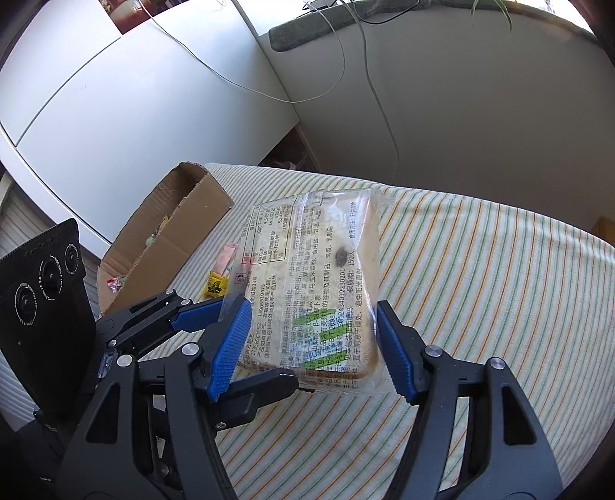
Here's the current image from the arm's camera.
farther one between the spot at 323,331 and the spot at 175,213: spot at 175,213
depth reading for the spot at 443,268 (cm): 15.9
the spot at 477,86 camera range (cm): 28.7
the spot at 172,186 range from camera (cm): 38.2
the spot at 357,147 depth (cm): 63.6
